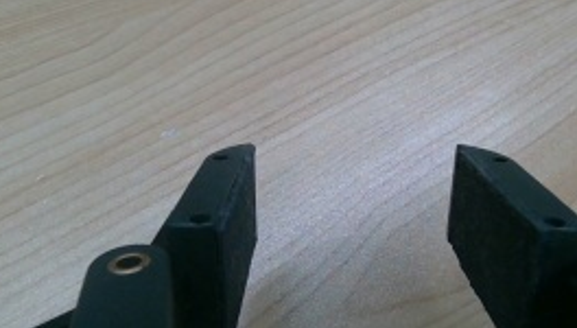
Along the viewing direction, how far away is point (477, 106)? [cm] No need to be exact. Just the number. 15
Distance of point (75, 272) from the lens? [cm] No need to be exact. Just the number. 12
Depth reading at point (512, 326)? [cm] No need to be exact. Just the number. 7
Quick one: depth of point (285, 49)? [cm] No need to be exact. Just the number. 16
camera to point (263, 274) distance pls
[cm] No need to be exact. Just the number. 12
